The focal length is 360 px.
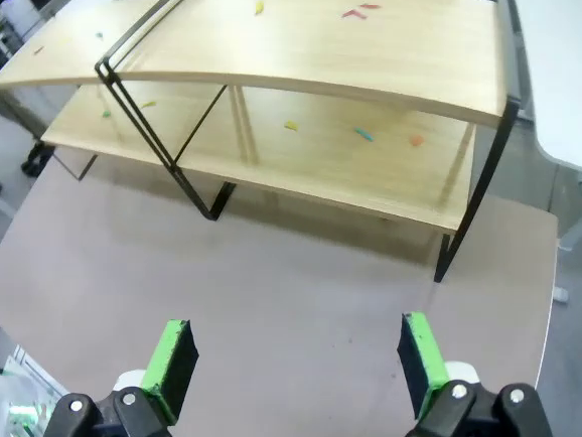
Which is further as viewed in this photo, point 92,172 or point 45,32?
point 92,172

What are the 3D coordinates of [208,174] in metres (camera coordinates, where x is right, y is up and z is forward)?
(-0.114, 0.061, 0.496)

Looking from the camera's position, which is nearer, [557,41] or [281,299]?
[281,299]

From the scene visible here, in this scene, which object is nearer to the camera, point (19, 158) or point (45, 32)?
point (45, 32)

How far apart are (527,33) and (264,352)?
38.00 inches

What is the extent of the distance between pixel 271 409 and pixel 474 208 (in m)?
0.382

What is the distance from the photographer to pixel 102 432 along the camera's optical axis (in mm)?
79

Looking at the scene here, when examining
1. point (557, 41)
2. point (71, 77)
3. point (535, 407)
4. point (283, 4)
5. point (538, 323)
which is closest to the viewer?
point (535, 407)

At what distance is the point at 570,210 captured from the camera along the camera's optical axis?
1.104 m

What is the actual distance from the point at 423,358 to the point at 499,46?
29.8 cm

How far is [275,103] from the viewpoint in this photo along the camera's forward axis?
533 mm

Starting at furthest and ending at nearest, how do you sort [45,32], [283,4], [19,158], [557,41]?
[19,158], [557,41], [45,32], [283,4]

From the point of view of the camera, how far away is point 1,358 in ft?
4.666

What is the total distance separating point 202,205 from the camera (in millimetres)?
602

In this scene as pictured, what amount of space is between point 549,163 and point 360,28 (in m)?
1.340

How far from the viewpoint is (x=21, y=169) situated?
2.117 m

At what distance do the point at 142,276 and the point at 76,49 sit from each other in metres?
0.405

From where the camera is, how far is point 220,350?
1.743 ft

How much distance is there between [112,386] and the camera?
0.530 meters

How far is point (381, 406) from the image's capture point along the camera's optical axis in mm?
448

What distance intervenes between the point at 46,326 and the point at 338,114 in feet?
2.260

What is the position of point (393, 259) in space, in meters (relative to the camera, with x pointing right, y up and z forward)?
(0.159, -0.063, 0.549)

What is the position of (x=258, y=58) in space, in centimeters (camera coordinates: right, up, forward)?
(-3.0, 14.6, 31.0)
